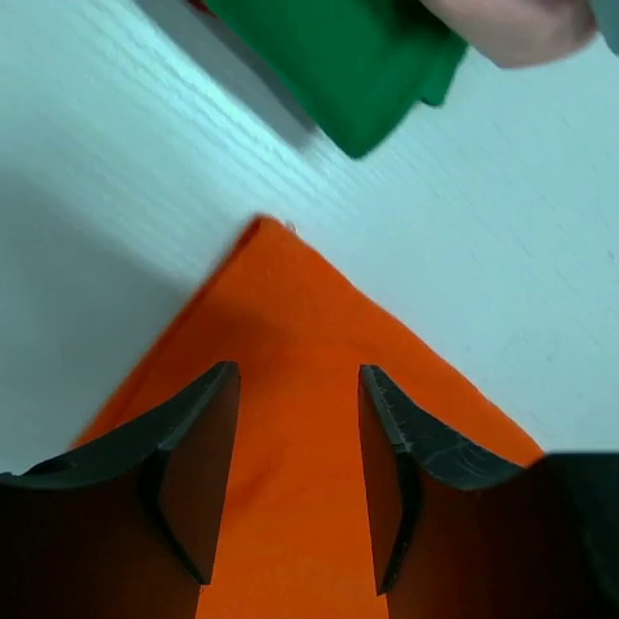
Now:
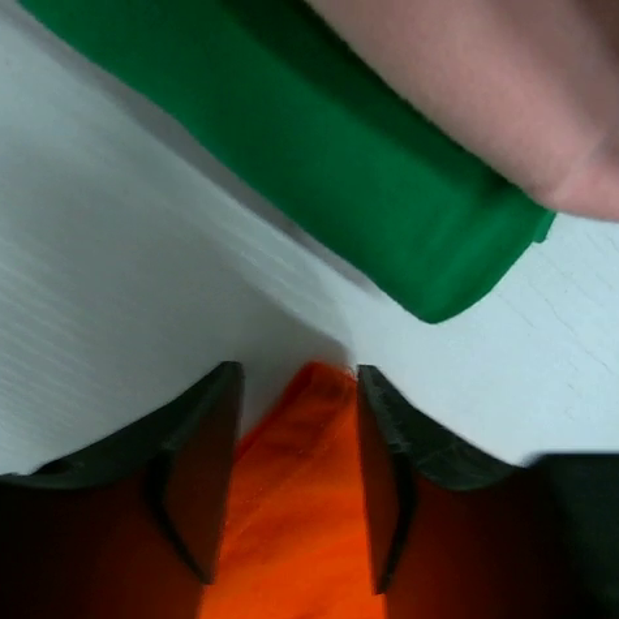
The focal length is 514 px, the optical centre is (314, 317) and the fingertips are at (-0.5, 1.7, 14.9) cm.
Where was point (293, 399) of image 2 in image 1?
[242, 248]
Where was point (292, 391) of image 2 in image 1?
[241, 240]
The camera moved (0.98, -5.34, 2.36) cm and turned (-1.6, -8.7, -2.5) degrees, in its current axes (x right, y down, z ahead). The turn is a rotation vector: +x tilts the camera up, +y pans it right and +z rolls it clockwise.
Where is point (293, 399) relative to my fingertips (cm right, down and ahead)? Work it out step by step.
In image 1: (242, 248)
Lens distortion: small
Corrected for the turn = (242, 248) rotated by (1.6, 8.7, 2.5) degrees = (324, 233)
Shift in y = 233 − 399 = -166 px
Pixels from centre = 233 − 317 = -84 px
Depth = (focal length × move down − pixels from centre × move ahead) / shift = (514 × (-5.34) − (-84) × 2.36) / (-166) = (-2744.76 − (-198.24)) / (-166) = -2546.52 / (-166) = 15.3 cm
Right of the camera = (x − centre x) × depth / focal length = (293 − 314) × 15.3 / 514 = -0.6 cm
Down from the camera = (y − centre y) × depth / focal length = (399 − 317) × 15.3 / 514 = 2.4 cm
Offset = (right, down, depth) − fingertips = (-0.6, 2.4, 15.3) − (-0.5, 1.7, 14.9) = (-0.1, 0.7, 0.4) cm
Is that point where the fingertips would close? yes
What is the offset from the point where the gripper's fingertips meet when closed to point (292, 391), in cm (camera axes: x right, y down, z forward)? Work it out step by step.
In image 1: (241, 240)
Lens distortion: small
Corrected for the turn = (241, 240) rotated by (1.6, 8.7, 2.5) degrees = (323, 225)
Shift in y = 225 − 391 = -166 px
Pixels from centre = 225 − 317 = -92 px
Depth = (focal length × move down − pixels from centre × move ahead) / shift = (514 × (-5.34) − (-92) × 2.36) / (-166) = (-2744.76 − (-217.12)) / (-166) = -2527.64 / (-166) = 15.2 cm
Right of the camera = (x − centre x) × depth / focal length = (292 − 314) × 15.2 / 514 = -0.7 cm
Down from the camera = (y − centre y) × depth / focal length = (391 − 317) × 15.2 / 514 = 2.2 cm
Offset = (right, down, depth) − fingertips = (-0.7, 2.2, 15.2) − (-0.5, 1.7, 14.9) = (-0.2, 0.5, 0.3) cm
Is that point where the fingertips would close? yes
